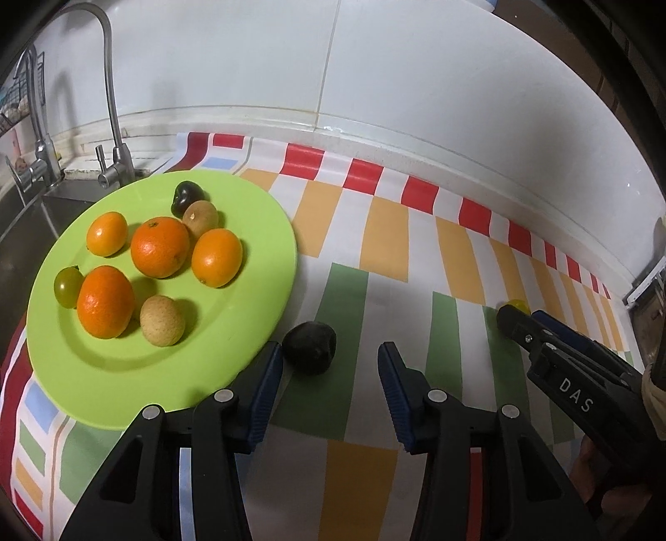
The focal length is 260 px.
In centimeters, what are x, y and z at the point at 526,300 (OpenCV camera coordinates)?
(19.3, 1.7, 19.8)

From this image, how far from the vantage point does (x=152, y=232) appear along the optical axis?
0.407 feet

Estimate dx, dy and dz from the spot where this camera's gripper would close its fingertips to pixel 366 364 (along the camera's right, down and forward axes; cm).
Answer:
(2.1, 1.1, 0.7)

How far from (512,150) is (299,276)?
28.0cm

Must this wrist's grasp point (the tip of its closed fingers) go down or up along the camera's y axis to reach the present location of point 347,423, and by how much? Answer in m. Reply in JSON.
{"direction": "down", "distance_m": 0.036}

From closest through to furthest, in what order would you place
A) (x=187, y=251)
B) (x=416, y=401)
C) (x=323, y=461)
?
1. (x=416, y=401)
2. (x=323, y=461)
3. (x=187, y=251)

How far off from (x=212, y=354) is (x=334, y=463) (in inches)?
3.12

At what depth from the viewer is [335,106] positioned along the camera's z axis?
22.9 cm

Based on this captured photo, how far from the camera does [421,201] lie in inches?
10.14

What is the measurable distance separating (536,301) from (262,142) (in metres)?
0.344

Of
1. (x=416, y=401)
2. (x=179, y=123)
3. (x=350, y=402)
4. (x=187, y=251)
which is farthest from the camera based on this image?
(x=179, y=123)

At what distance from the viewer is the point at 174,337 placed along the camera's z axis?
0.359 ft

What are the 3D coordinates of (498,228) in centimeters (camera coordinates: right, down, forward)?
(20.5, -6.7, 25.8)

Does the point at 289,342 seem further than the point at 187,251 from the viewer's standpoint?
No

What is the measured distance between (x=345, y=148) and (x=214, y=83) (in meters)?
0.186

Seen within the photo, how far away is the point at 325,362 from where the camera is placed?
0.379 ft

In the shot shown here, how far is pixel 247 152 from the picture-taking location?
258 millimetres

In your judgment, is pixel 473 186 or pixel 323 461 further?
pixel 473 186

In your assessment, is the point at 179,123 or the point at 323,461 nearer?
the point at 323,461

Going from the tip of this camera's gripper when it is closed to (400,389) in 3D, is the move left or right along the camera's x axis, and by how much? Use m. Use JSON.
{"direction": "right", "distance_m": 0.024}

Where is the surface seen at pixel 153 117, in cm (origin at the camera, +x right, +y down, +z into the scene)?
(-25.1, -23.6, 24.2)

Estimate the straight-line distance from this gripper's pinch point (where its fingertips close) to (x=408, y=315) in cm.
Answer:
6.4

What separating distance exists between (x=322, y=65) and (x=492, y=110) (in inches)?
7.36

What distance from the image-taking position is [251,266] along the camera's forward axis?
151mm

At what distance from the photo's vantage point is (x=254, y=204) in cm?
18.4

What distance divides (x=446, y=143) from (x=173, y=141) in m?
0.344

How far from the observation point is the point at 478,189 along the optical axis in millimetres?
249
